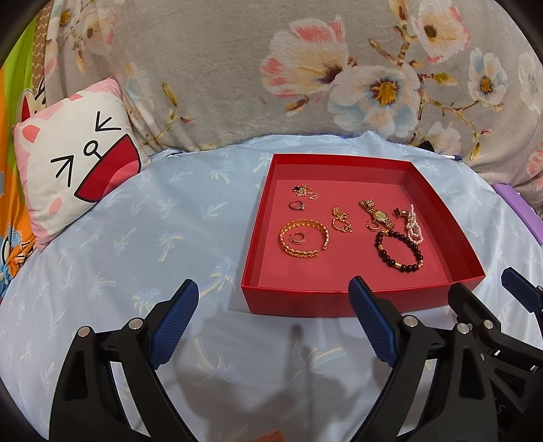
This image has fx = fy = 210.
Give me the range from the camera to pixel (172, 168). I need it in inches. I'd estimate 15.5 inches.
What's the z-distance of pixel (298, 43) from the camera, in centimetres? Close to 28.6 centimetres.
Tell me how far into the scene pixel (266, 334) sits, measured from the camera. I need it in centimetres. 16.1 centimetres from the camera.
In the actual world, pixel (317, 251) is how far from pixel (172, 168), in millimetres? Somewhere around 338 millimetres.
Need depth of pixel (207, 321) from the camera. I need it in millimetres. About 171 millimetres from the camera.
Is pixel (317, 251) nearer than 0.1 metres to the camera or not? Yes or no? no
